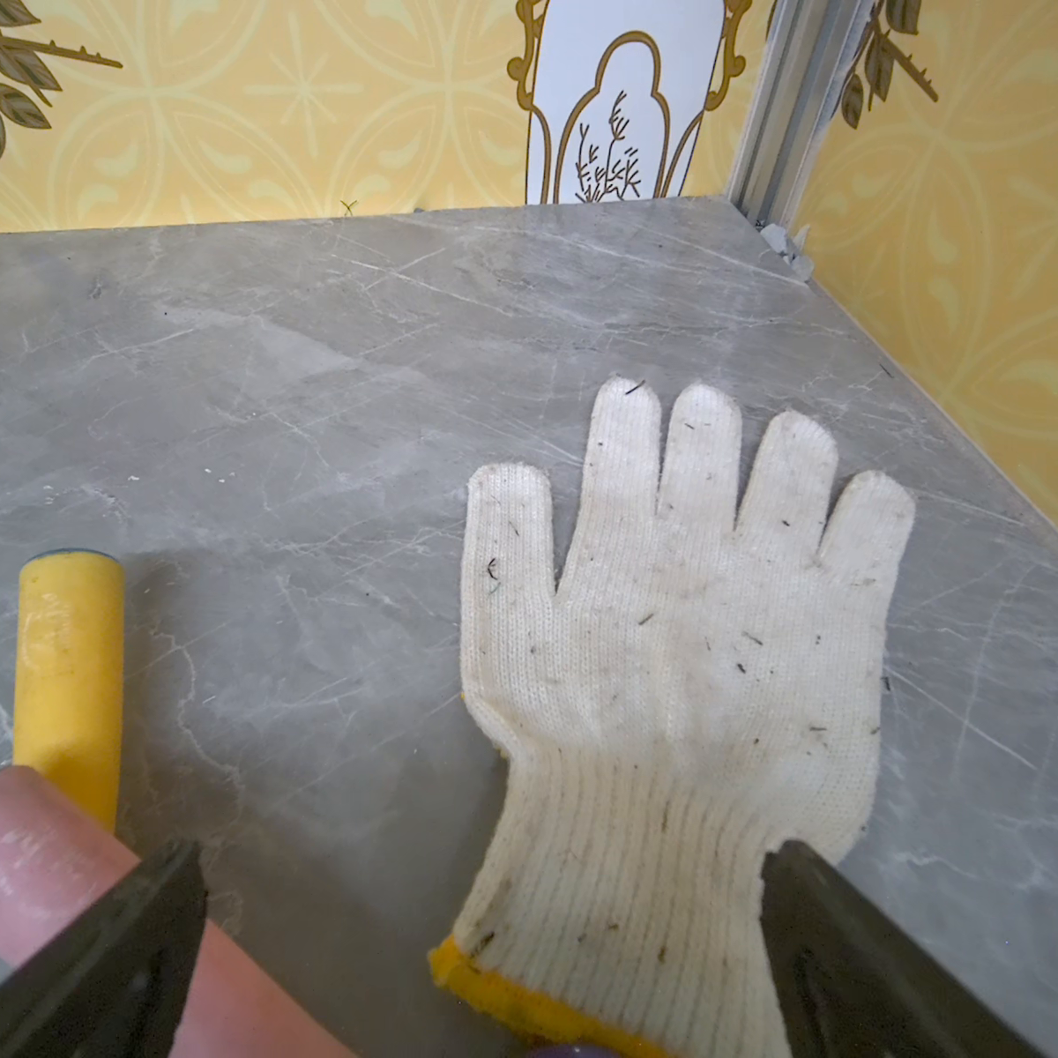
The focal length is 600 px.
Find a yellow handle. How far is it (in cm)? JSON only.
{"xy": [70, 659], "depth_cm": 15.3}
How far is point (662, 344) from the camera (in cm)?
31.0
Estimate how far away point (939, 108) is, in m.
0.322
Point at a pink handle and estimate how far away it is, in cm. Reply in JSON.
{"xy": [19, 861], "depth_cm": 11.3}
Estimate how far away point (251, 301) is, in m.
0.329
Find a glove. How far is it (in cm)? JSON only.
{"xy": [669, 659], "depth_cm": 18.3}
